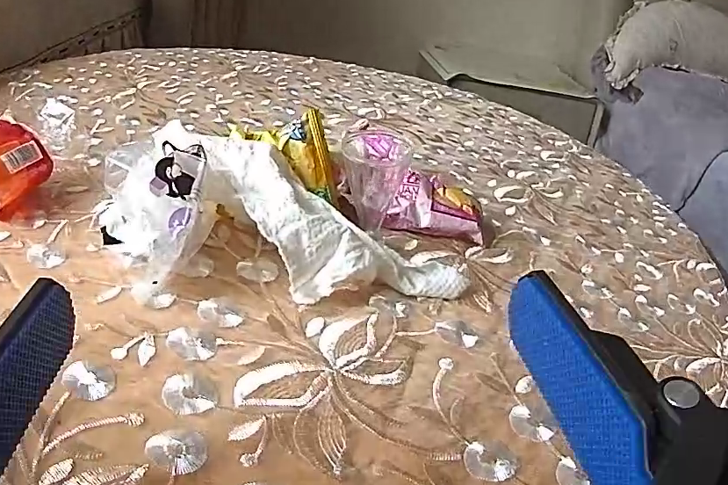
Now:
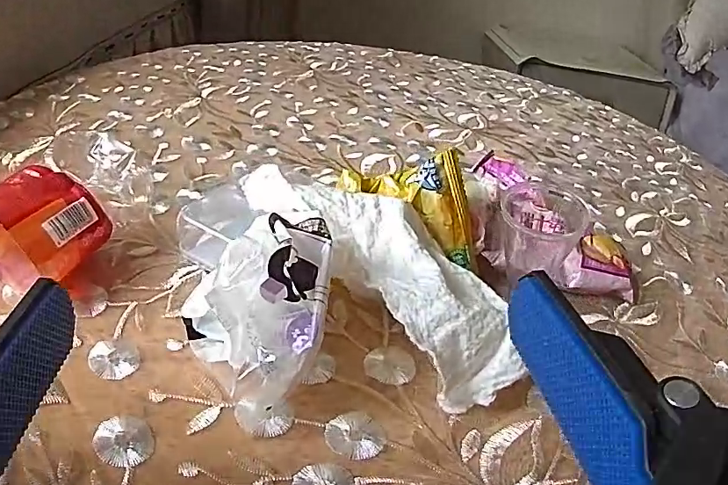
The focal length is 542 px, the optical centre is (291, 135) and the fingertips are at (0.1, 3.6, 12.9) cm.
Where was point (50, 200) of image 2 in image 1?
[7, 140]
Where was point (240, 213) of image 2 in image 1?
[146, 147]
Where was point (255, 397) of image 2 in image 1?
[146, 276]
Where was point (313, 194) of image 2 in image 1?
[203, 138]
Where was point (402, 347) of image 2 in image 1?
[269, 258]
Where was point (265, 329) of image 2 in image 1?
[153, 218]
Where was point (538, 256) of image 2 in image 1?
[390, 199]
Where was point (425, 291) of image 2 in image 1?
[276, 200]
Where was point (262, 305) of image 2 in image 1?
[150, 199]
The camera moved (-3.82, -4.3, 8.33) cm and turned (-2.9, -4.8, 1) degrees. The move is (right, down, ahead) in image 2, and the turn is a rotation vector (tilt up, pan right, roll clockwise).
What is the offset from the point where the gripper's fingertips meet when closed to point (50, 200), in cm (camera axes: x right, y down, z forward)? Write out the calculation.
In image 1: (7, 140)
Lens distortion: large, but it has little effect on this depth
Without the rotation = (7, 140) rotated by (2.9, 4.8, -1) degrees = (62, 117)
Shift in y = 117 - 200 = -83 px
Pixels from centre = 117 - 135 = -18 px
Depth = (focal length × move down - pixels from centre × move ahead) / shift = (542 × (-4.3) - (-18) × 8.33) / (-83) = (-2330.6 - (-149.94)) / (-83) = -2180.66 / (-83) = 26.3 cm
Right of the camera ≈ -12.7 cm
Down from the camera ≈ 3.4 cm
From the fingertips = (right, down, depth) - fingertips = (-12.7, 3.4, 26.3) - (0.1, 3.6, 12.9) = (-12.8, -0.2, 13.4) cm
Between the fingers? no
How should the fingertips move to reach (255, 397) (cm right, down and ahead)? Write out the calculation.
In image 1: (146, 276)
Lens distortion: too large to triangulate
Estimated depth ≈ 20.1 cm
Right of the camera ≈ -1.5 cm
Down from the camera ≈ 10.6 cm
From the fingertips = (right, down, depth) - fingertips = (-1.5, 10.6, 20.1) - (0.1, 3.6, 12.9) = (-1.6, 7.0, 7.2) cm
Between the fingers? no
